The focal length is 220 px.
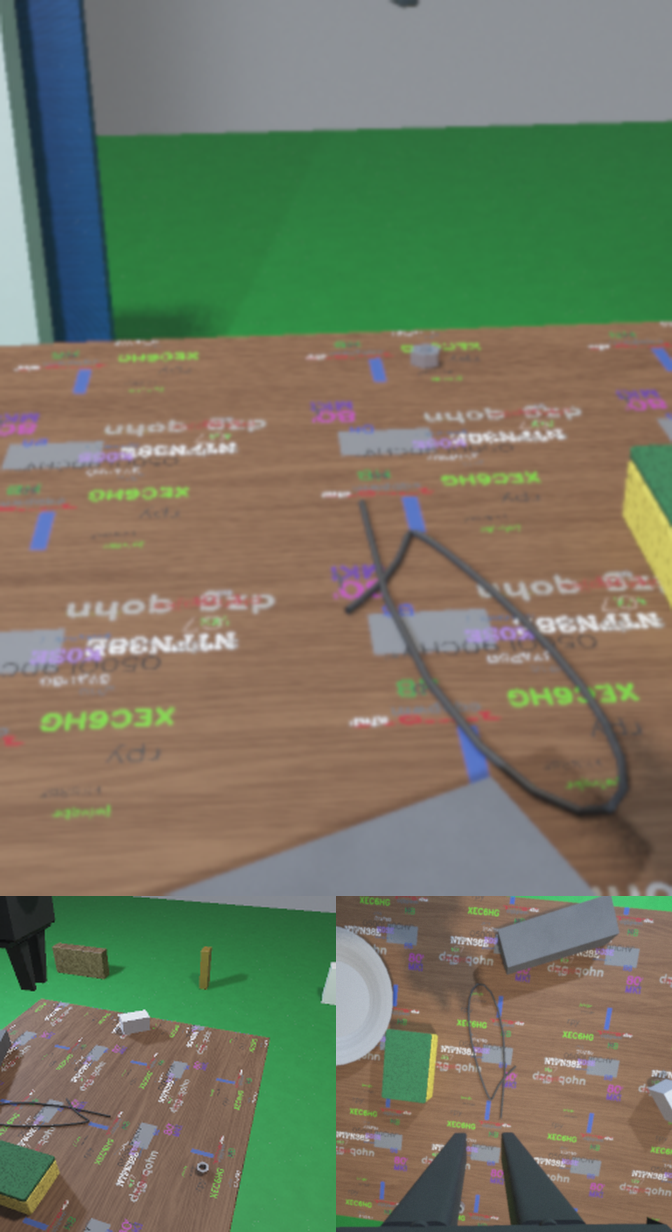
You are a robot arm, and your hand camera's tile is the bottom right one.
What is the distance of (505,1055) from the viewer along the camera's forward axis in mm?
357

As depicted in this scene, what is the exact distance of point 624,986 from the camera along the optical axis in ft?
1.16

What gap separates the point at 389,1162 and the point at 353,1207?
11.4cm

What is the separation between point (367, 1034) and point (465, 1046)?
160mm

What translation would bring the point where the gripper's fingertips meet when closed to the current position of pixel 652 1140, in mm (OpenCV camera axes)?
(258, 80, 257)

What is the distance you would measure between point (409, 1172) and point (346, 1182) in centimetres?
12.0

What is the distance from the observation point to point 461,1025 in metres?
0.35

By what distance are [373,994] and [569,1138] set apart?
0.40 metres

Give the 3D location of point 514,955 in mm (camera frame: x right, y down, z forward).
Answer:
(13, -154, 308)

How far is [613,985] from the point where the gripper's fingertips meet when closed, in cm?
33.8

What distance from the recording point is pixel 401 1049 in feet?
1.03

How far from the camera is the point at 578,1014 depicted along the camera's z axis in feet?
1.17

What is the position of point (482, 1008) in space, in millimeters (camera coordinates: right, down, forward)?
(-36, -90, 348)

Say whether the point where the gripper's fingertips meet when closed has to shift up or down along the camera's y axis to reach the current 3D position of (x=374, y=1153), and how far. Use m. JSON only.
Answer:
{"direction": "down", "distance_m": 0.112}

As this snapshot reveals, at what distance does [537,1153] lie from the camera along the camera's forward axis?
0.38 m

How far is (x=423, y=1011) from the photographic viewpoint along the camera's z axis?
34.5 centimetres

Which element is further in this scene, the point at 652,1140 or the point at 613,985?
the point at 652,1140

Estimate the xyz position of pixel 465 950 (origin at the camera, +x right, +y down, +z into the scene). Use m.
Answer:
(-0.063, -0.180, 0.338)

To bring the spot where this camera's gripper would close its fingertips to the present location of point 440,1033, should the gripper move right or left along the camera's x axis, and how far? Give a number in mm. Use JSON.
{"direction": "left", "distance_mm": 94}

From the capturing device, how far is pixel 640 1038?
363 millimetres

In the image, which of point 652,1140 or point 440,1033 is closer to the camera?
point 440,1033

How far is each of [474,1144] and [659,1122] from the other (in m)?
0.31

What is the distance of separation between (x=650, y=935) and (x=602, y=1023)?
14.6 centimetres

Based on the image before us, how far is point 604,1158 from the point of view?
0.38m
